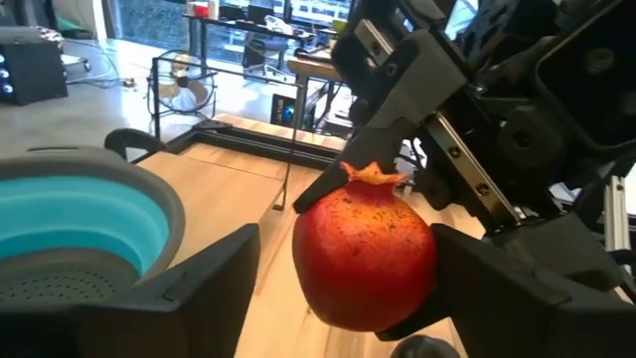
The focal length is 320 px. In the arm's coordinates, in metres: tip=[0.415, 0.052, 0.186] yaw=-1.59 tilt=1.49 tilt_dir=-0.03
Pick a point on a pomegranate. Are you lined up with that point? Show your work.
Pomegranate: at (363, 255)
Going straight down, the gripper lands at: (349, 238)
Offset right in the picture ≈ 0.000 m
Offset up in the picture ≈ -0.021 m
Picture right, in the arm's axes = (cos(yaw), sin(yaw)) = (cos(-1.59), sin(-1.59)) = (-0.019, -1.000)
Picture up, in the arm's axes = (-sin(yaw), cos(yaw)) = (1.000, -0.019)
Move = offset right × picture right + offset up × picture up = 0.000 × (-0.019, -1.000) + (-0.021) × (1.000, -0.019) = (-0.021, 0.000) m
New position = tip + move = (0.415, 0.052) + (-0.021, 0.000) = (0.394, 0.052) m
Length of the move = √((-0.021)² + 0.000²) = 0.021 m
Lined up (within 0.02 m)? 0.021 ≥ 0.02, so no
